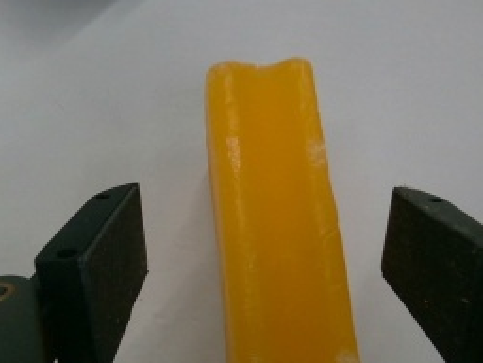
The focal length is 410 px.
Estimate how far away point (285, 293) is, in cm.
9.8
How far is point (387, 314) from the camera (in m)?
0.165
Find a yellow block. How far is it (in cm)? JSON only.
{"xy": [282, 244], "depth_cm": 10.1}
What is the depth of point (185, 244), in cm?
16.5
